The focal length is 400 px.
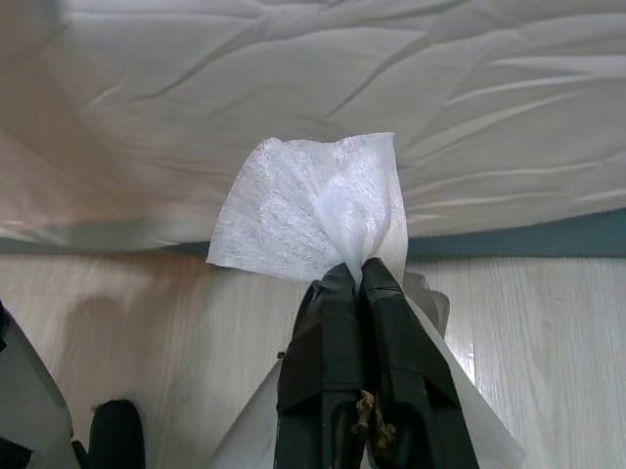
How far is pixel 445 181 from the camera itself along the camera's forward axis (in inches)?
11.41

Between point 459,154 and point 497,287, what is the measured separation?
0.329m

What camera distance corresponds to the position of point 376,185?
4.48 inches

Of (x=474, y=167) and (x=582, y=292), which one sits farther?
(x=582, y=292)

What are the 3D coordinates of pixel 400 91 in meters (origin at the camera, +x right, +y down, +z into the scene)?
(0.047, -0.074, 0.211)

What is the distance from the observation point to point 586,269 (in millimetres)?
518

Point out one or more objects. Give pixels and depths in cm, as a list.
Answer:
- wooden floor (147,332): 58.4 cm
- white tissue (313,210): 11.3 cm

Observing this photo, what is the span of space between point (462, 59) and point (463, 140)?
6.4 cm

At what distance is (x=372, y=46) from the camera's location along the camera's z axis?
18.7 centimetres

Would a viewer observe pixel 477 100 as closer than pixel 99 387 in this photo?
Yes

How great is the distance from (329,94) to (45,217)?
0.326 m

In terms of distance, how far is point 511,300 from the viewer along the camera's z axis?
0.518 meters

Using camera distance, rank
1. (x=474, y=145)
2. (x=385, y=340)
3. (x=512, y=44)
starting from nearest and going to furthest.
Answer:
(x=385, y=340)
(x=512, y=44)
(x=474, y=145)

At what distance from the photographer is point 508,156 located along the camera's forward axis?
26.1 centimetres

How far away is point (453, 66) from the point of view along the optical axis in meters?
0.196

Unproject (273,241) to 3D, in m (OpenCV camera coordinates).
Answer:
(-0.012, 0.003, 0.118)

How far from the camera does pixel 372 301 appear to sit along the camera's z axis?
7.8cm

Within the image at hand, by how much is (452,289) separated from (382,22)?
1.391ft
